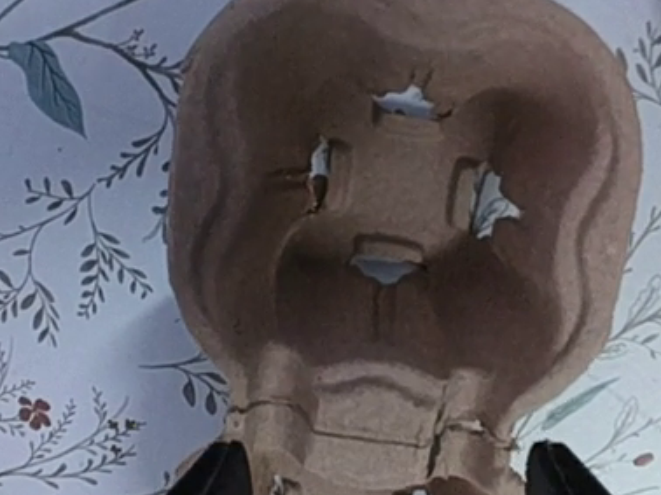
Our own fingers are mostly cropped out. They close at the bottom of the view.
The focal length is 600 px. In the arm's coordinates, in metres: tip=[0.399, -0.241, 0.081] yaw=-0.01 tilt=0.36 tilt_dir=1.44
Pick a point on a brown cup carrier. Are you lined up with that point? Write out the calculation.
Brown cup carrier: pixel (404, 177)
Going straight down, the gripper lands at: (381, 379)
Error right in the image ≈ 0.008 m
Error up in the image ≈ 0.043 m
Image right, in the arm's axes = (cos(yaw), sin(yaw)) = (cos(-0.01), sin(-0.01)) = (1.000, -0.010)
Image up, in the arm's axes = (-sin(yaw), cos(yaw)) = (0.010, 1.000)
Move = error right × image right + error up × image up = 0.008 × (1.000, -0.010) + 0.043 × (0.010, 1.000) = (0.008, 0.043) m
Goal = tip + move = (0.399, -0.241) + (0.008, 0.043) = (0.407, -0.198) m
Distance to move = √(0.008² + 0.043²) = 0.044 m
Lined up (within 0.02 m)? 0.044 ≥ 0.02, so no
